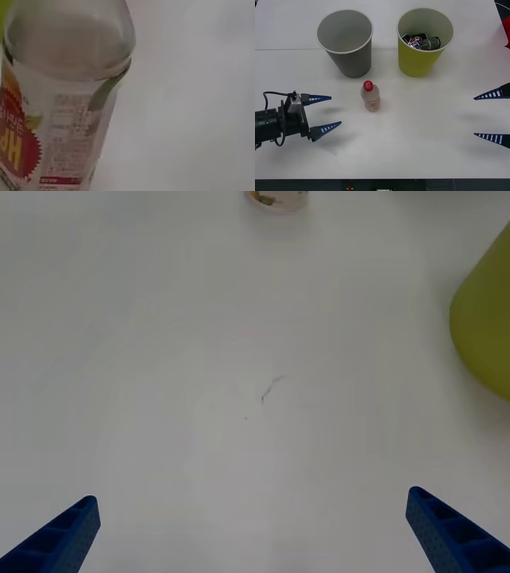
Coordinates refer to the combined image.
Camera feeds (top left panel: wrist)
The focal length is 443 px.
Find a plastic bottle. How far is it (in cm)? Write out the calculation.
Pixel: (63, 91)
Endpoints: (2, 50), (119, 85)
Apparent size = √((119 - 2)² + (85 - 50)²) = 122 px
True size ≈ 6.1 cm
Distance = focal length × true size / apparent size = 443 × 6.1 / 122 = 22.1 cm
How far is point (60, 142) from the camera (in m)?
0.238
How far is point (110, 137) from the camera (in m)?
0.394
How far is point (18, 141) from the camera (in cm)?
24.4
